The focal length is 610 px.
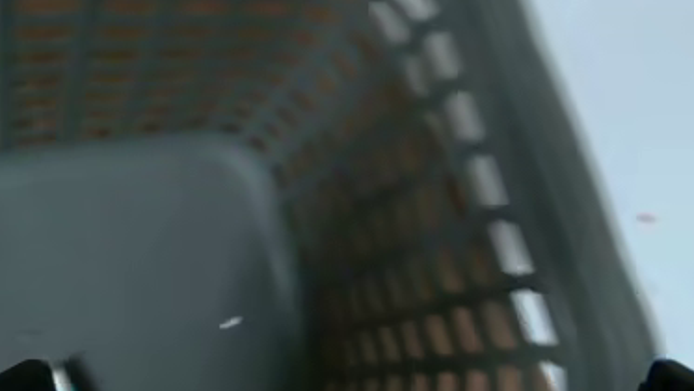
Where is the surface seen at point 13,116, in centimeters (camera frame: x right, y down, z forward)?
(-19.2, -4.6, 34.4)

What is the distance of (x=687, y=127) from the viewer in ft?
1.55

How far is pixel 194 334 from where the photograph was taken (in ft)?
1.35

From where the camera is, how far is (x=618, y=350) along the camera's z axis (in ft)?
0.84

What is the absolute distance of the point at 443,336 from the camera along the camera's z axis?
33.7cm

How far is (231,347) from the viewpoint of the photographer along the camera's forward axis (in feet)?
1.38

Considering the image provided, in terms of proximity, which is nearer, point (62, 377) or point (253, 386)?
point (62, 377)

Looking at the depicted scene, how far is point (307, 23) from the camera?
13.36 inches

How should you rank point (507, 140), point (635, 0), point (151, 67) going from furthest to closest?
point (635, 0) → point (151, 67) → point (507, 140)

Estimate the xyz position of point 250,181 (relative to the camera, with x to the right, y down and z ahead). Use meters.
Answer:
(-0.073, -0.011, 0.457)

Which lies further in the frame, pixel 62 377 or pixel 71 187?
pixel 71 187

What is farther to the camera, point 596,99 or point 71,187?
point 596,99

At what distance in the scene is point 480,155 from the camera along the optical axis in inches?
11.77

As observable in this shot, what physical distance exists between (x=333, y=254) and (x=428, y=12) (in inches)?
7.20

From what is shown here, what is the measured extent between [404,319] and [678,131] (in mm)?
279

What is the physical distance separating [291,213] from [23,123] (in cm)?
18.4

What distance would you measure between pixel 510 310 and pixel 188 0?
0.721 feet

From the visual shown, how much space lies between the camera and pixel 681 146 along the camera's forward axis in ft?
1.54

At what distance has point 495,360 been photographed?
304mm

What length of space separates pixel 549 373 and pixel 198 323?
23.8cm

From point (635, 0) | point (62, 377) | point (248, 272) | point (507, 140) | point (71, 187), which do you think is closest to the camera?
point (507, 140)

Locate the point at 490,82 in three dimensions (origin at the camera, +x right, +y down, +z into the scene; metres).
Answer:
(0.068, -0.054, 0.288)

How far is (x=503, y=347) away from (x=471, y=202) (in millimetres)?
73
